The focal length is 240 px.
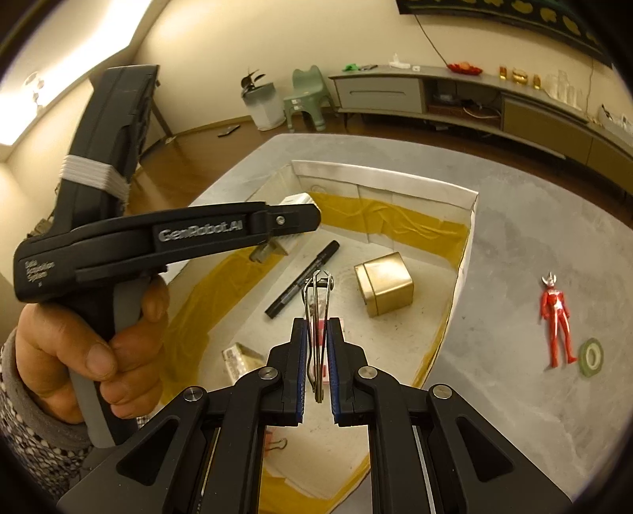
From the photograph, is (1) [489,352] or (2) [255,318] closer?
(1) [489,352]

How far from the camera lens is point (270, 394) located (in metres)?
0.07

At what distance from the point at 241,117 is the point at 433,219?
10.429ft

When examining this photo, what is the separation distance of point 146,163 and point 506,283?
16.964 feet

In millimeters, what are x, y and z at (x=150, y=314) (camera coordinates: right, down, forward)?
(-81, 26, 100)

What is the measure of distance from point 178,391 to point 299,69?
230.1cm

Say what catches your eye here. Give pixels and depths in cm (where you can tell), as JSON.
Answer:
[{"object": "green tape roll", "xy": [592, 356]}, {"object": "counter", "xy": [514, 237], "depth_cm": 25.8}, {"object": "gold tin", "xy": [384, 289], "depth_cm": 22.8}, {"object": "metal nail clipper", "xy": [317, 316]}]

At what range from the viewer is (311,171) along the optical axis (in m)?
0.28

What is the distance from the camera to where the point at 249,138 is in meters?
2.17

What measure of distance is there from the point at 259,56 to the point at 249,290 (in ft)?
8.09

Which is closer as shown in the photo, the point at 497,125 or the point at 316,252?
the point at 316,252

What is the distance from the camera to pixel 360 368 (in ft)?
0.26

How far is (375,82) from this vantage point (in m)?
1.17

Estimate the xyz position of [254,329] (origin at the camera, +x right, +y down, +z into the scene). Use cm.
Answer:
(-7.5, 8.7, 29.6)

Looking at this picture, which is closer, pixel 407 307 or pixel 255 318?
pixel 407 307

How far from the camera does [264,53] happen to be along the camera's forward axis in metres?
1.63

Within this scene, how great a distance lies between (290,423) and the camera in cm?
6.7

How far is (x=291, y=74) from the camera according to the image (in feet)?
5.66
